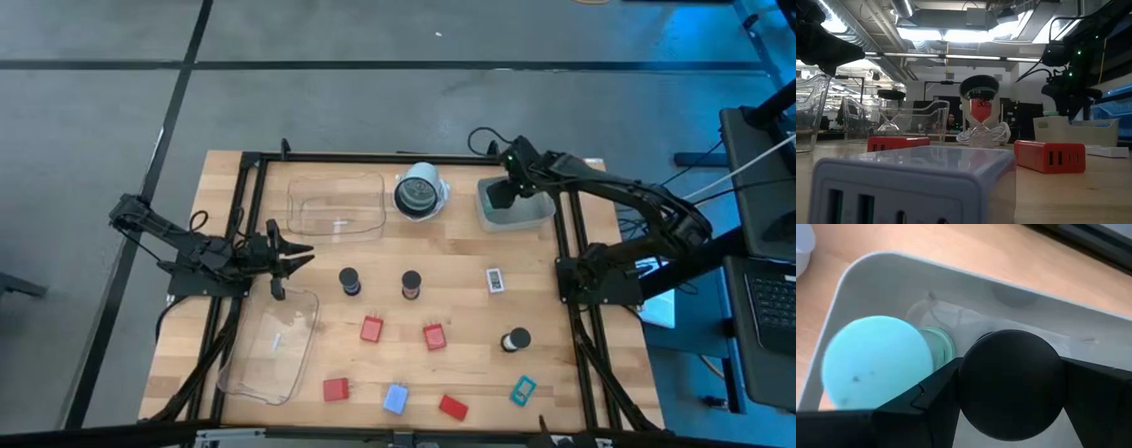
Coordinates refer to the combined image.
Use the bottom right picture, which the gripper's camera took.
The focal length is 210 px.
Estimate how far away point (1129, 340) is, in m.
0.150
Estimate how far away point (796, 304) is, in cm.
17.7
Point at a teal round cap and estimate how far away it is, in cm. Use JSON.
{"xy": [879, 361], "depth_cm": 8.2}
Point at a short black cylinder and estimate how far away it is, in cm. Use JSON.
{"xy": [1011, 385], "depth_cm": 8.6}
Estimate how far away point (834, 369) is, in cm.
8.1
